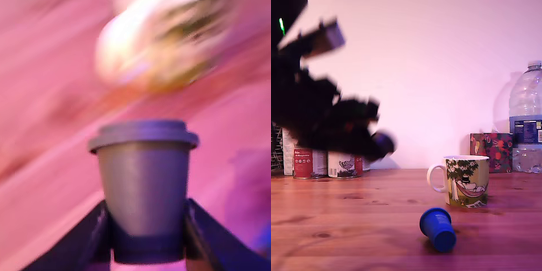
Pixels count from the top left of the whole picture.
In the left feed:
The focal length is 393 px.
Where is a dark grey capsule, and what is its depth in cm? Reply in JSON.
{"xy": [144, 184], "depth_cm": 10.7}
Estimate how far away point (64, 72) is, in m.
0.319
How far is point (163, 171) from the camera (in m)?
0.107
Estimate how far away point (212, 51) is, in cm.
29.7
